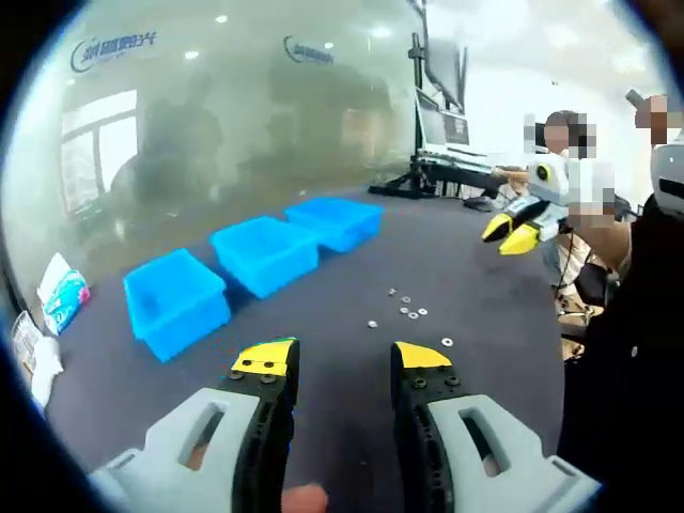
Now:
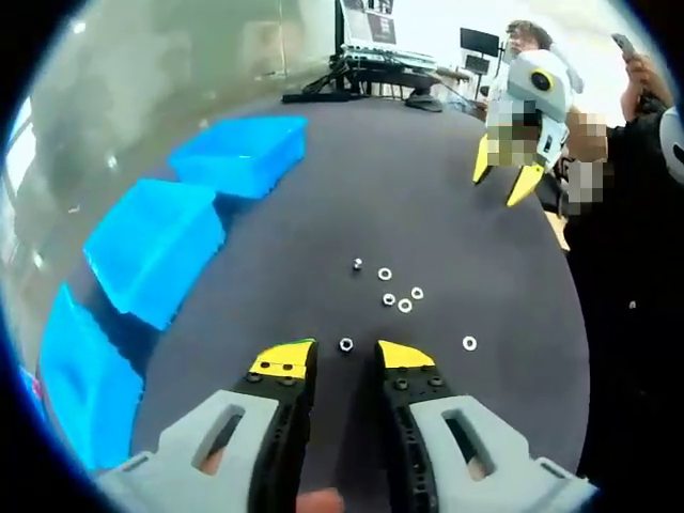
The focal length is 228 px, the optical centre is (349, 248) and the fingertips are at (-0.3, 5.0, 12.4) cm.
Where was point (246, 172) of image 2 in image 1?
[339, 232]
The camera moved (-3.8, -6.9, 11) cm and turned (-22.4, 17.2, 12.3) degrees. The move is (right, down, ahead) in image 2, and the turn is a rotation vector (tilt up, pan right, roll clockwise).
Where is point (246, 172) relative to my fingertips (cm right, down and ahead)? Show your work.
In image 1: (339, 232)
Lens distortion: too large to triangulate
Estimated depth: about 19.3 cm
Right of the camera: about -9.8 cm
Down from the camera: about -7.3 cm
From the fingertips = (right, down, depth) - fingertips = (-9.8, -7.3, 19.3) - (-0.3, 5.0, 12.4) = (-9.5, -12.3, 6.9) cm
Is that point where the fingertips would close? no
